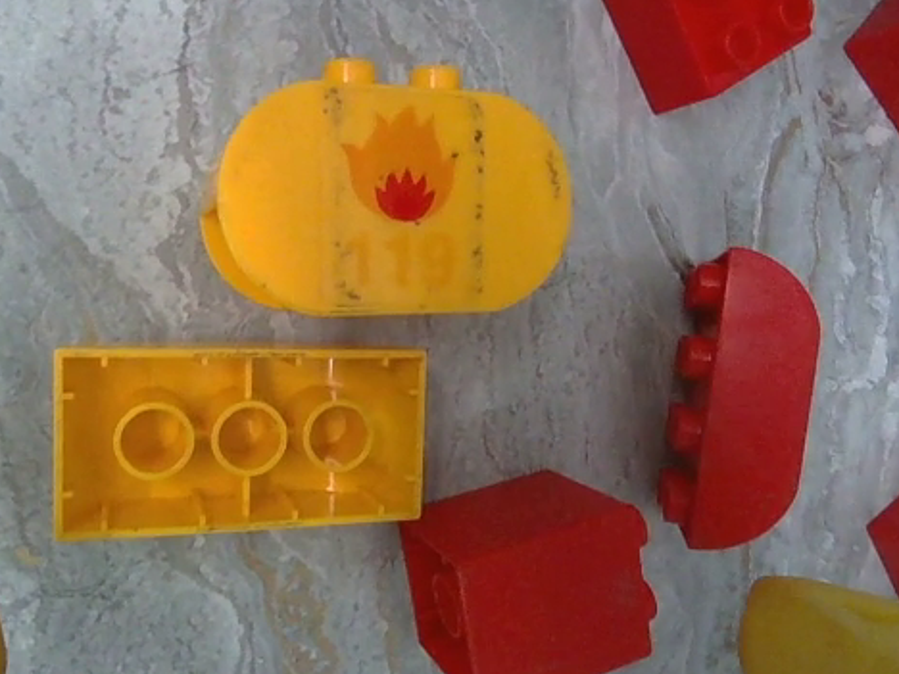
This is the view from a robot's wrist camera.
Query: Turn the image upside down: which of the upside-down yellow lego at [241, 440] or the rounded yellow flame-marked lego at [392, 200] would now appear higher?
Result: the upside-down yellow lego
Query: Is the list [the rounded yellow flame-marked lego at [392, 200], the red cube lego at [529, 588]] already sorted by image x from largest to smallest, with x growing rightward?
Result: no
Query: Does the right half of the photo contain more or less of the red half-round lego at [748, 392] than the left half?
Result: more
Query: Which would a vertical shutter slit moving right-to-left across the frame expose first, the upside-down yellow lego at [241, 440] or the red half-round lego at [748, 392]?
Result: the red half-round lego
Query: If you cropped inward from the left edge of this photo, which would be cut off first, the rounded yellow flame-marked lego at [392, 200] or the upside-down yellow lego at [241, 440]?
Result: the upside-down yellow lego
